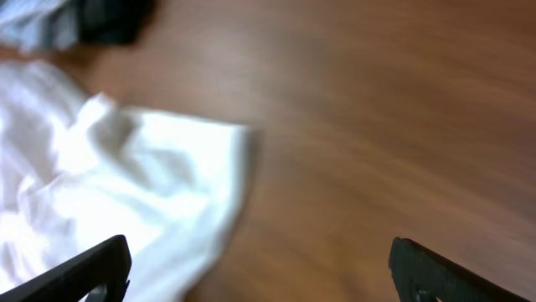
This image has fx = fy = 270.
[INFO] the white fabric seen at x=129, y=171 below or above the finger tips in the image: Above
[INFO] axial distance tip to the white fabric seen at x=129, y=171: 15.5 centimetres
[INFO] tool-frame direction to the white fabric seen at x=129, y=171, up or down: Down
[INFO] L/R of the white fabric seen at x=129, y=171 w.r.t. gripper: Left
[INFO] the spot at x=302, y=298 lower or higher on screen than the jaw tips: Lower
